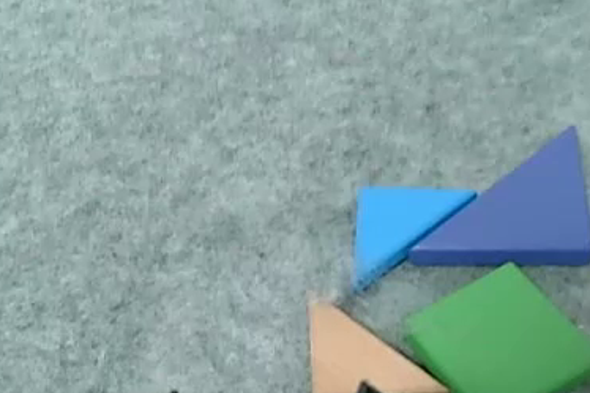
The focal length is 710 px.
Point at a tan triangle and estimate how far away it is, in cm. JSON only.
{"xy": [347, 354], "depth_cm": 17.9}
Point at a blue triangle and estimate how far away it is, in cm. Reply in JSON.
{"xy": [530, 220], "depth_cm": 19.4}
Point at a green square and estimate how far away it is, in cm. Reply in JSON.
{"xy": [496, 338], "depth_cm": 17.1}
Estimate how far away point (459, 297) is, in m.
0.177
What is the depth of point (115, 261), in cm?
19.8
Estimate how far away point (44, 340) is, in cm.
18.7
